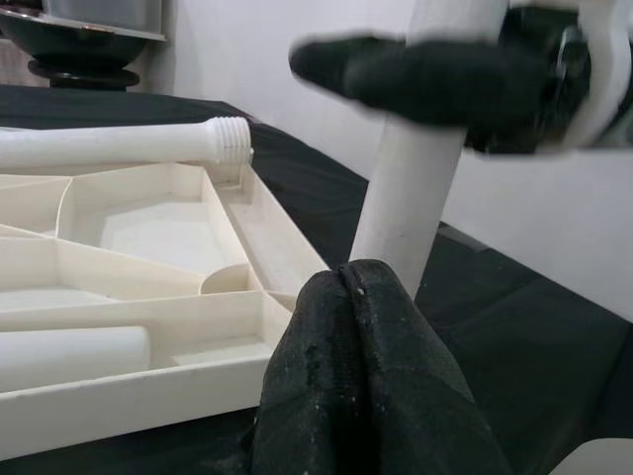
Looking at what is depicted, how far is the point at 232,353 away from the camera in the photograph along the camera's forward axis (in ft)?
0.712

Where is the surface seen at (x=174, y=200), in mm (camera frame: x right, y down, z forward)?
(-135, -34, 363)

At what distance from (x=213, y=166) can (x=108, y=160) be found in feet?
0.297

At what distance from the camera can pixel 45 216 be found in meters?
0.295

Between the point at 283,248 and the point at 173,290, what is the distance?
0.351ft

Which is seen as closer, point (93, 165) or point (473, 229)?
point (93, 165)

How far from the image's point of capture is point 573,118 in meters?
0.149

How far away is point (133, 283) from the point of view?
0.773 feet

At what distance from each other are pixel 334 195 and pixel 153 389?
0.374 meters

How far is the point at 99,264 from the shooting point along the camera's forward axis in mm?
234

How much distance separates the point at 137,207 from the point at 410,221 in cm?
26.4

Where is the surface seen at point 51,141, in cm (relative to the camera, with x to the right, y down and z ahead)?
(-22.3, -8.0, 32.6)

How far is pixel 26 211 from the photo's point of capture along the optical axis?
0.286m

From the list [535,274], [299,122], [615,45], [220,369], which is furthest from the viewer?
[299,122]

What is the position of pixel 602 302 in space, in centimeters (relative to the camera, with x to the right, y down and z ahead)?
(27.1, 6.2, 38.4)

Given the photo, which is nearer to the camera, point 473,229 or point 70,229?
point 70,229

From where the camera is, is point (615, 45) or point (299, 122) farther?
point (299, 122)

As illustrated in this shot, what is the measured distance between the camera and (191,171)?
1.214 ft

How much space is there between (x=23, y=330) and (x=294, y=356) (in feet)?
0.577

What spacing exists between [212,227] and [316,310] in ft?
0.917

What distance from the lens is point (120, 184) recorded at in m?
0.336

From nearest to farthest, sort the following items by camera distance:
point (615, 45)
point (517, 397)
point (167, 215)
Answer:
point (615, 45)
point (517, 397)
point (167, 215)

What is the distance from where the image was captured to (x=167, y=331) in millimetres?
208
